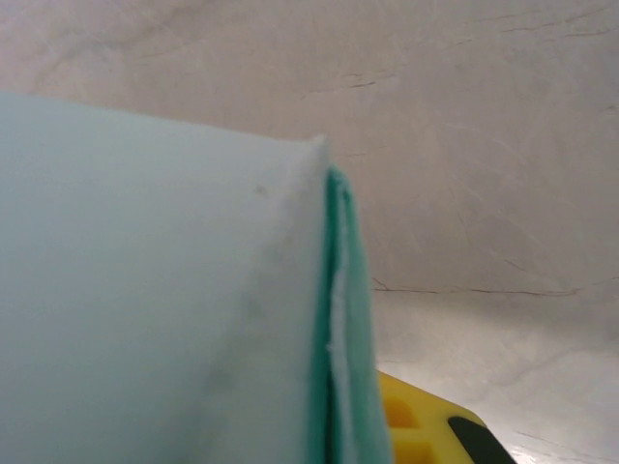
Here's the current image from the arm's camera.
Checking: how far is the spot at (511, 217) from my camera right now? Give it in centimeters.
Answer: 12.8
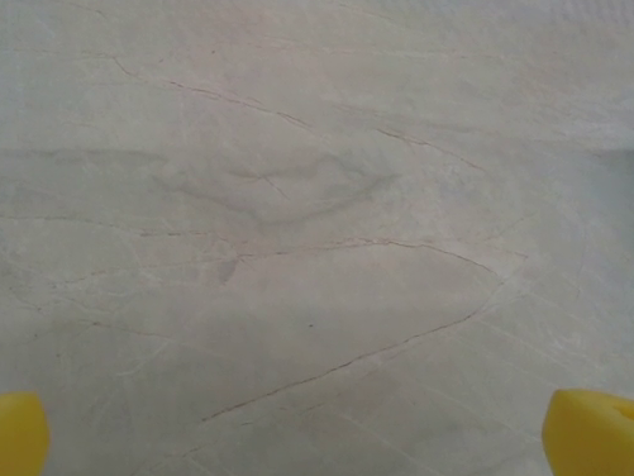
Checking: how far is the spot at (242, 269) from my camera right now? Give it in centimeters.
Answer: 17.7
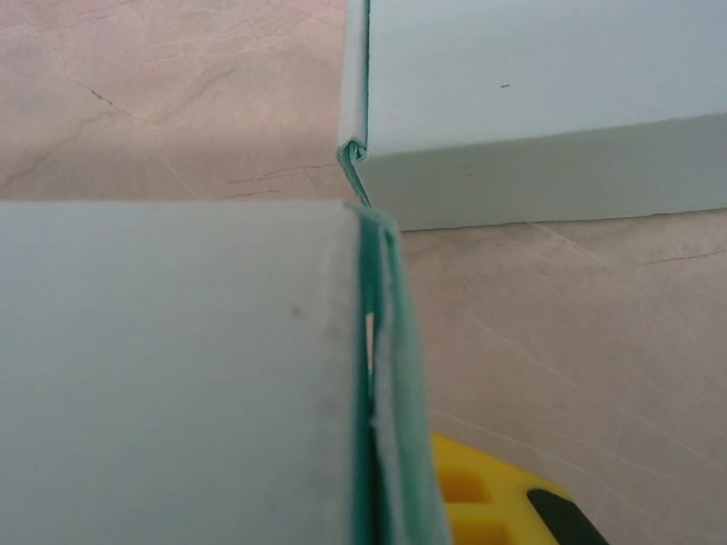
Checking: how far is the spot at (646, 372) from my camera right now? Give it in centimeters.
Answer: 11.1
